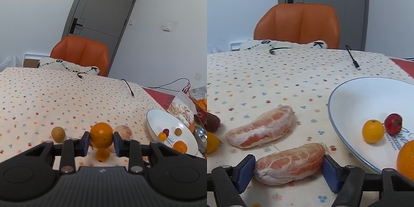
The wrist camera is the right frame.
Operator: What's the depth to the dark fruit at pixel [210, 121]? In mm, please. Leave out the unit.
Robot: 201
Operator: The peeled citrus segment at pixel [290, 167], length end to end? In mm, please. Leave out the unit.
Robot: 56
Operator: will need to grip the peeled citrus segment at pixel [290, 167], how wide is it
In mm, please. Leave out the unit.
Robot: 25
